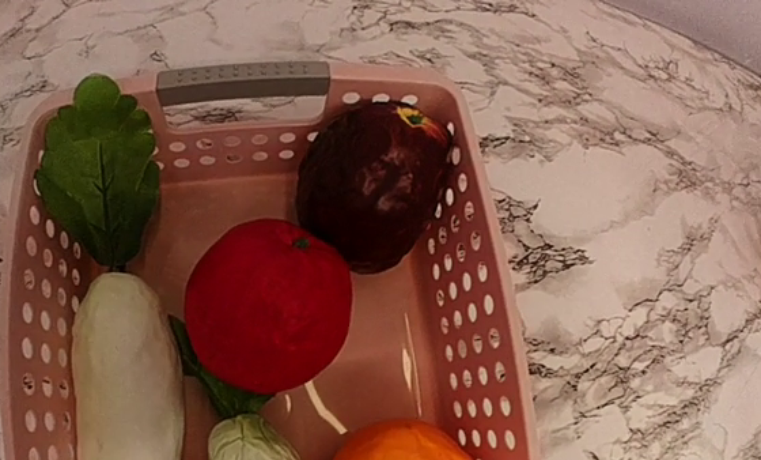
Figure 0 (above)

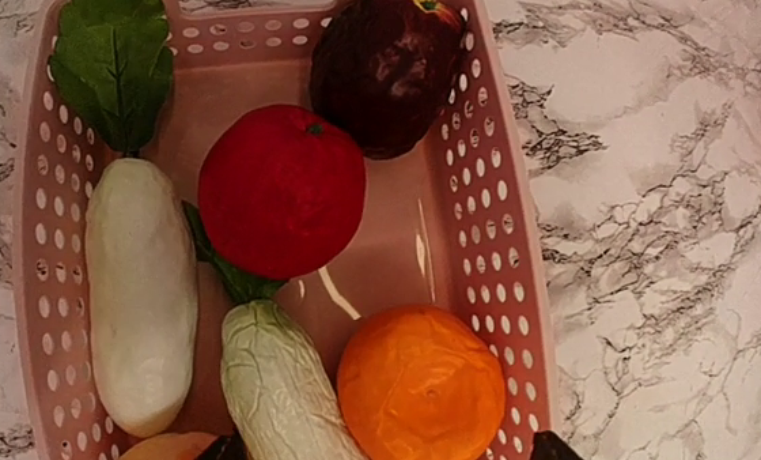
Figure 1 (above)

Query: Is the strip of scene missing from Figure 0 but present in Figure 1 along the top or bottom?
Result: bottom
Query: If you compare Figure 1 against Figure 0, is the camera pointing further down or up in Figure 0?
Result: up
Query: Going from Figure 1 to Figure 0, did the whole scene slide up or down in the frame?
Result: down
